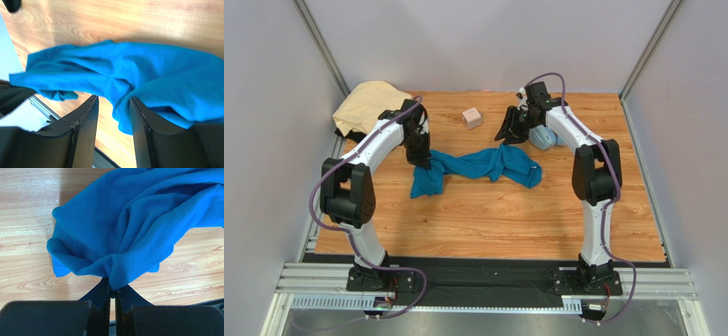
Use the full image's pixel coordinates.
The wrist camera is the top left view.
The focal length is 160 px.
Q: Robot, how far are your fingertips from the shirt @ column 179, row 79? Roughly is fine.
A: 8 centimeters
